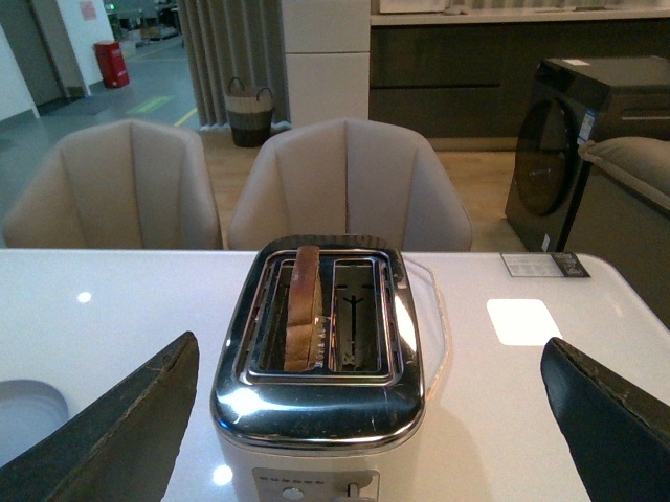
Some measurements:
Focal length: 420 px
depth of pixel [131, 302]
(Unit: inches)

26.6 inches

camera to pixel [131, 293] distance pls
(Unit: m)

0.697 metres

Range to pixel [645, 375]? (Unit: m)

0.540 metres

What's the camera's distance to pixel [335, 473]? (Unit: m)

0.286 metres

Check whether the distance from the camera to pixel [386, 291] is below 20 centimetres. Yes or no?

no

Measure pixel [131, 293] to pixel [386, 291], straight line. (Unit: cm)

50.0 centimetres

